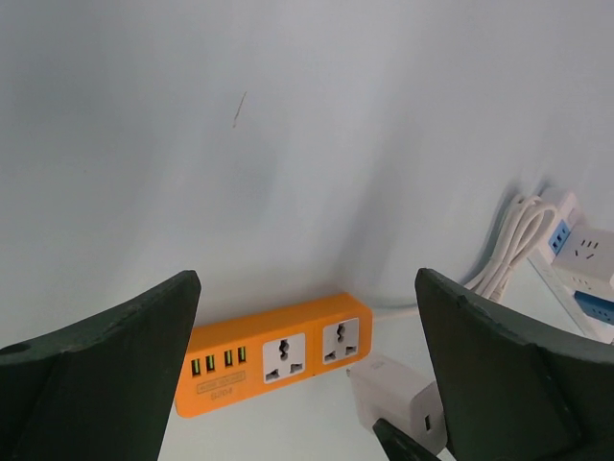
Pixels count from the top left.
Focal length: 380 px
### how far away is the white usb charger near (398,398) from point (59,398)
Around 0.21 m

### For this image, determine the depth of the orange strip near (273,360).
Around 0.27 m

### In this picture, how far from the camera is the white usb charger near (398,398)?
Around 0.23 m

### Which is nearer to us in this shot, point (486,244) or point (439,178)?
Point (439,178)

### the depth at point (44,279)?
Around 0.22 m

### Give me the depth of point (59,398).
Around 0.07 m

